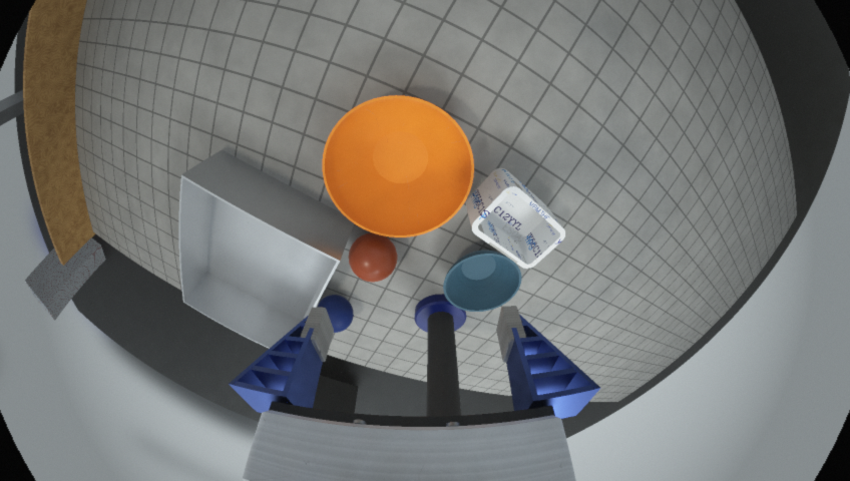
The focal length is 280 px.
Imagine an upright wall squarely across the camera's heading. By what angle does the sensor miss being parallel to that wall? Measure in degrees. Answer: 56 deg
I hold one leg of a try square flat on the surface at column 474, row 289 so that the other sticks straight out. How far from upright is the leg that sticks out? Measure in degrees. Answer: 50 deg
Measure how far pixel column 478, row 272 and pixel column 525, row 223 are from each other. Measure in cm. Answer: 10.7cm
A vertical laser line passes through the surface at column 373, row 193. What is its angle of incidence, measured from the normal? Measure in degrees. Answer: 38 deg
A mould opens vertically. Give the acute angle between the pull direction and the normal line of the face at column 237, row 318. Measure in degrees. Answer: 90 deg
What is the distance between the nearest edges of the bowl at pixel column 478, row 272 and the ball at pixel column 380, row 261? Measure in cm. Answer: 6.9cm
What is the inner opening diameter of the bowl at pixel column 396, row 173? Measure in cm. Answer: 15.7cm
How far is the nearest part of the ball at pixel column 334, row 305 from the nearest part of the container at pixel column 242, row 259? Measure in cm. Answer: 0.8cm
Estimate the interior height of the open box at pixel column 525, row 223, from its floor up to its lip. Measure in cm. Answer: 5.1cm
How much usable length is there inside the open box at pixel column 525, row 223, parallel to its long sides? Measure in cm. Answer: 9.8cm
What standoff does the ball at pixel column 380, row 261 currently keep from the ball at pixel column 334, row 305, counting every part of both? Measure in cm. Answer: 8.1cm
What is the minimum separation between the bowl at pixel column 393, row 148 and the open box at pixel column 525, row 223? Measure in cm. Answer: 2.2cm
